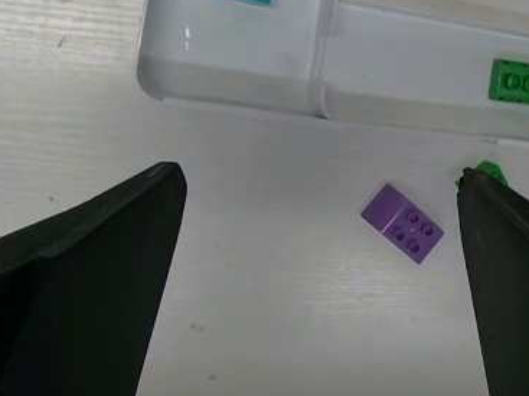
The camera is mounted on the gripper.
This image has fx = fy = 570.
Prompt: Would a move to the left bring the gripper in line with the green brick at column 526, row 84?
Options: No | Yes
Response: No

Prompt: Measured only along the gripper's pointing direction, how far away from the fingertips is the green brick at column 526, row 84?
Options: 210 mm | 104 mm | 52 mm
Response: 210 mm

